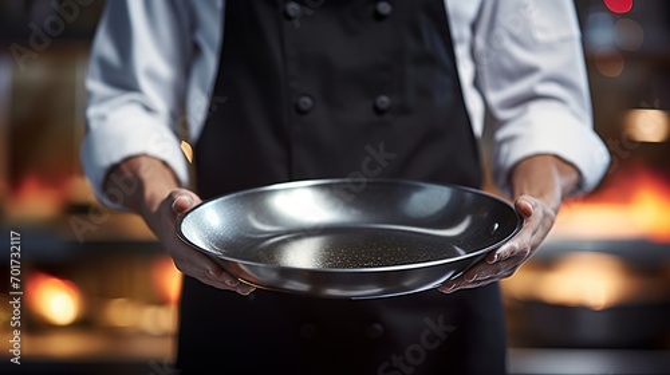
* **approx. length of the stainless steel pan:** 1.0 feet
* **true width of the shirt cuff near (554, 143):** 0.4 feet
